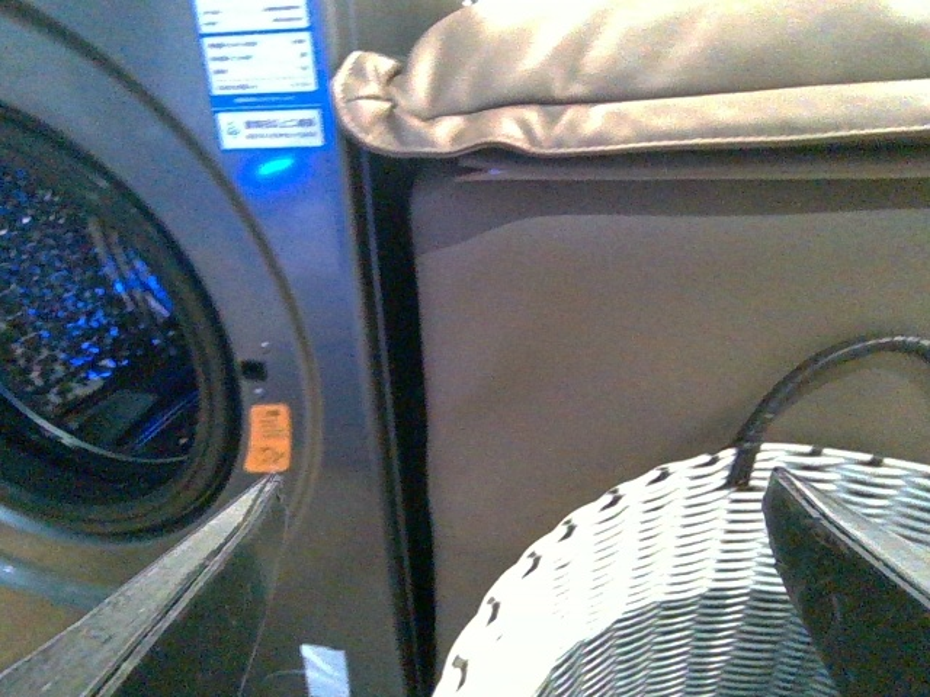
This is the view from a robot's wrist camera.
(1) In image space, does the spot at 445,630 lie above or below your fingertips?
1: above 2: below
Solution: 2
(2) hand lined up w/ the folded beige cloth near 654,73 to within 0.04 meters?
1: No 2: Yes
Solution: 1
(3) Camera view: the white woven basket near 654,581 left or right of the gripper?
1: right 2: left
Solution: 1
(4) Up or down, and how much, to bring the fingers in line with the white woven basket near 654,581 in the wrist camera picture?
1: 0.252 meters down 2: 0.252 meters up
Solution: 1
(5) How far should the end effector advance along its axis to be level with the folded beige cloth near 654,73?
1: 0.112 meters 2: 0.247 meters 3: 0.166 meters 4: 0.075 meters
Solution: 2
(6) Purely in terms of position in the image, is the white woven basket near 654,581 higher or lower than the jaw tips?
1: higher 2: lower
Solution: 2
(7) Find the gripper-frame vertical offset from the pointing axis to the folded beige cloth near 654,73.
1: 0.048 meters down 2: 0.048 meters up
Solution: 2
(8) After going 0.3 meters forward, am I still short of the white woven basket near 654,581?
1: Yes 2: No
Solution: 2
